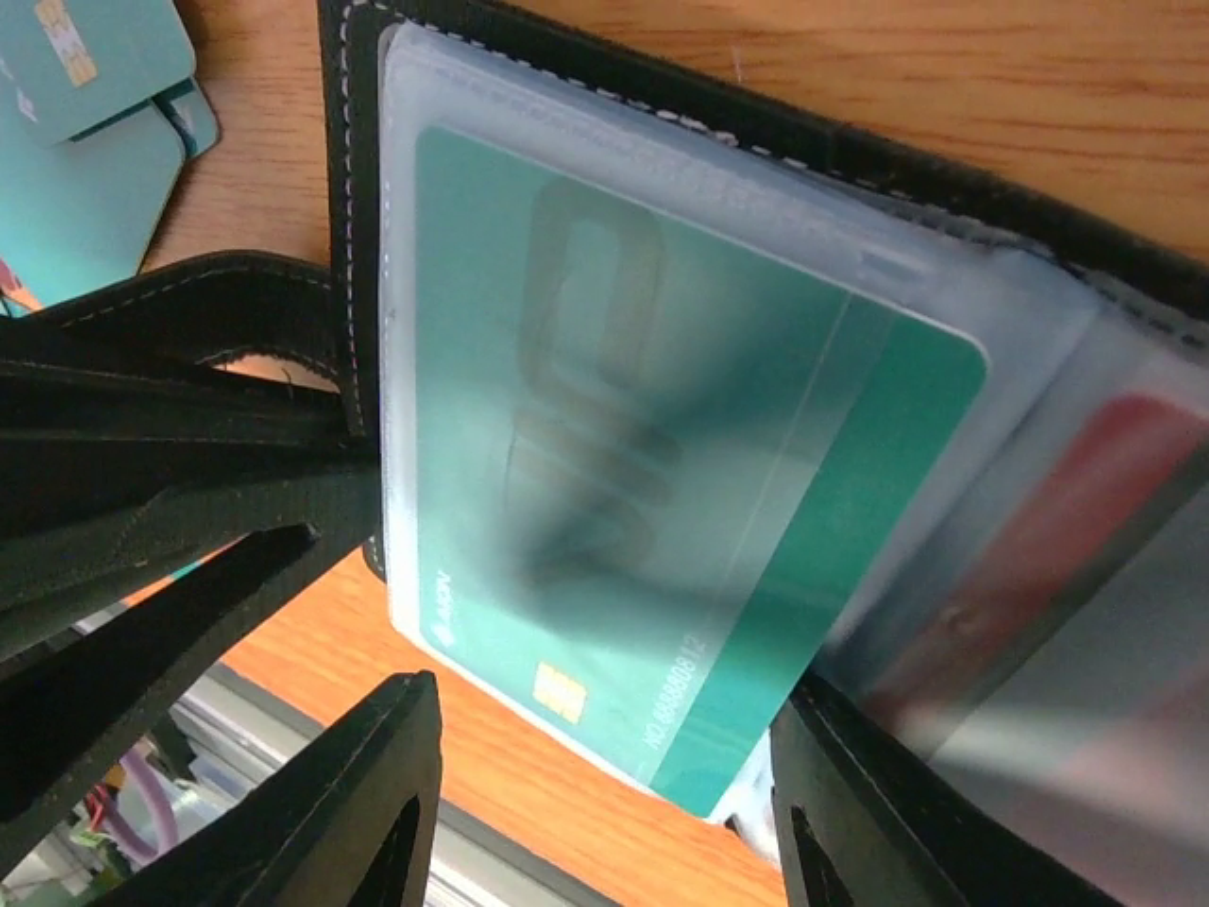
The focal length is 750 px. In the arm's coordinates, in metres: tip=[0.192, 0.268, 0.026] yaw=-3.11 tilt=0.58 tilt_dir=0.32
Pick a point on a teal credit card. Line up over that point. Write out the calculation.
Teal credit card: at (677, 433)
Spot straight below the gripper: (625, 682)
Offset right in the image ~ 0.004 m
Offset up in the image ~ 0.042 m
Image right, in the arm's axes = (cos(yaw), sin(yaw)) = (cos(-3.11), sin(-3.11)) = (-1.000, -0.032)
Image up, in the arm's axes = (-sin(yaw), cos(yaw)) = (0.032, -1.000)
Move = offset right * image right + offset up * image up = 0.004 * (-1.000, -0.032) + 0.042 * (0.032, -1.000) = (-0.003, -0.042) m
Goal = tip + move = (0.192, 0.268) + (-0.003, -0.042) = (0.189, 0.226) m
Length of the move = sqrt((-0.003)**2 + (-0.042)**2) = 0.042 m
Lined up before moving (within 0.02 m)? 0.042 >= 0.02, so no
